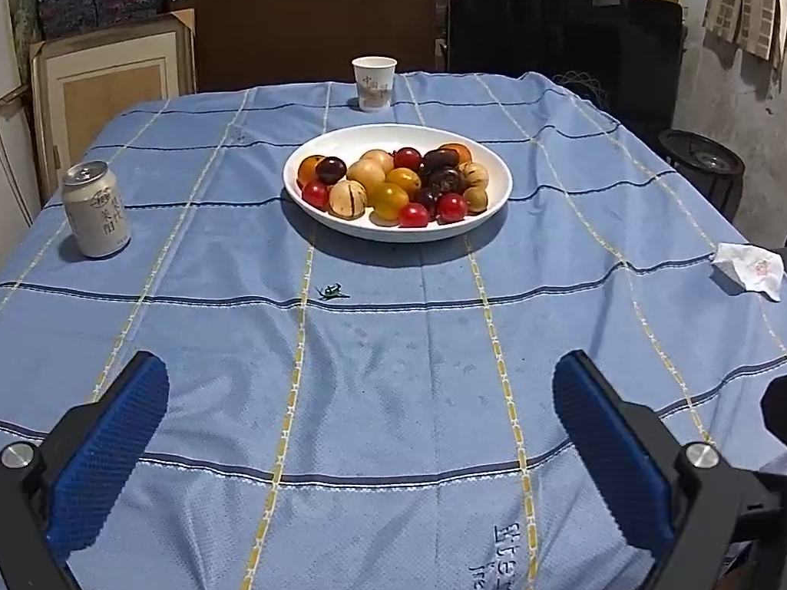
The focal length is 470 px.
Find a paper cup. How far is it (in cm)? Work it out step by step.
Pixel: (372, 71)
Edges: (374, 56), (374, 110)
Apparent span = 110 − 56 = 54 px
Actual span ≈ 9.3 cm
Distance = focal length × actual span ÷ apparent span = 470 × 9.3 ÷ 54 = 80.9 cm
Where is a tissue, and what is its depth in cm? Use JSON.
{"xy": [756, 268], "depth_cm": 37.5}
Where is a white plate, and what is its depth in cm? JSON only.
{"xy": [347, 143], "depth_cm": 61.7}
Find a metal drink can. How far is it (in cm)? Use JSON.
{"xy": [90, 189], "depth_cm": 42.2}
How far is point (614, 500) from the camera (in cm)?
7.4
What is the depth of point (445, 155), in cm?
51.1
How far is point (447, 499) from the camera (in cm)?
24.6
